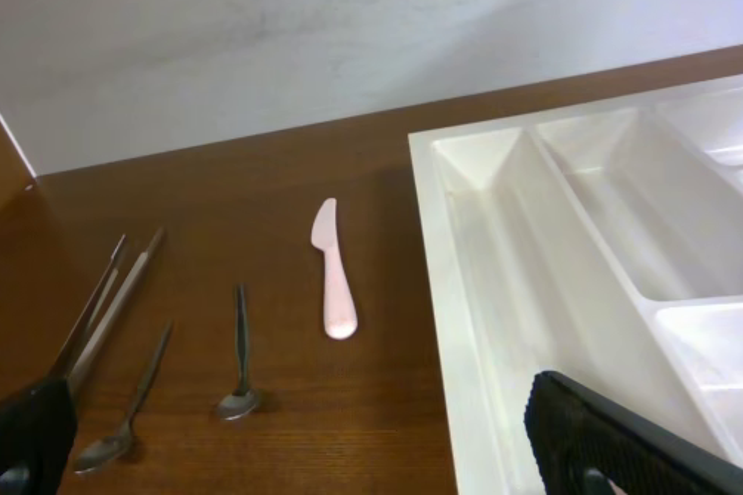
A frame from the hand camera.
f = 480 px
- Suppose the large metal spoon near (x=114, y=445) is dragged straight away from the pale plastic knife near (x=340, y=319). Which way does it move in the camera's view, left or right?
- Left.
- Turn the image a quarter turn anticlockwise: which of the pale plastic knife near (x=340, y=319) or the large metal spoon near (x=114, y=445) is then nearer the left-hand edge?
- The pale plastic knife.
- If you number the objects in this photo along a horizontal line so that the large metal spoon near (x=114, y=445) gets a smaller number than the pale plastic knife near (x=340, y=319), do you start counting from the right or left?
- Left.
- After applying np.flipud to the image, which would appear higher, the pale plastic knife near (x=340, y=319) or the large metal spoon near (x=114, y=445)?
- The large metal spoon.
